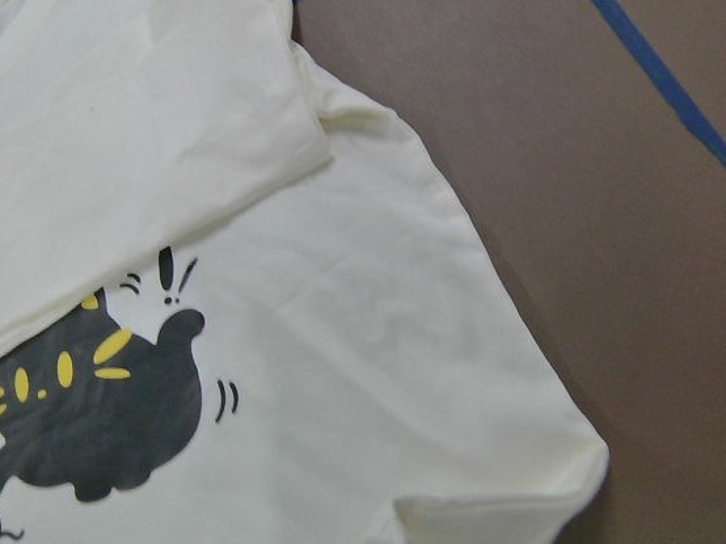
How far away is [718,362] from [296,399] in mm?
197

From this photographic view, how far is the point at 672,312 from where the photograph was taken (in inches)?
10.89

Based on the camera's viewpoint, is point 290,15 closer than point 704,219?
No

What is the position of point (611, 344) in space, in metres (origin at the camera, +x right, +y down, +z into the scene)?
(0.114, 0.033, 0.280)

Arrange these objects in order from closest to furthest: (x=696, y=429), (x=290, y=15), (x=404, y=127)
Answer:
1. (x=696, y=429)
2. (x=404, y=127)
3. (x=290, y=15)

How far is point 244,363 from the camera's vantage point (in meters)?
0.32

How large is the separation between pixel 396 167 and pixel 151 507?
0.729 ft

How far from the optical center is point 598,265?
0.949 ft

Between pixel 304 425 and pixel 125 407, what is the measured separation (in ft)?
0.35

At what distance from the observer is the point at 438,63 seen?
33.4cm

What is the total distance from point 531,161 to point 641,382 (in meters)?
0.12

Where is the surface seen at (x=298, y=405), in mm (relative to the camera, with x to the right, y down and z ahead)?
(-33, 68, 310)

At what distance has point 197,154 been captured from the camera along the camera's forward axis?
0.36 m

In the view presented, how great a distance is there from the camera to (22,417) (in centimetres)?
35.1

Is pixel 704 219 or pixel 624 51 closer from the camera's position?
pixel 704 219

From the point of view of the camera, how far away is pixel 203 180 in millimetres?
354

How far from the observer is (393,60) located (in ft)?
1.12

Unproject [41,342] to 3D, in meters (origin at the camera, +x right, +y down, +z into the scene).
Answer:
(-0.192, 0.042, 0.359)

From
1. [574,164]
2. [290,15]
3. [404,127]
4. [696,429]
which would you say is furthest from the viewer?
[290,15]

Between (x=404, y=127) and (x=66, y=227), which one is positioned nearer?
(x=404, y=127)

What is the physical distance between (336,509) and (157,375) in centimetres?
12.2

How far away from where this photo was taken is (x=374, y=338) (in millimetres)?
308

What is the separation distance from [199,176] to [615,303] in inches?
9.30
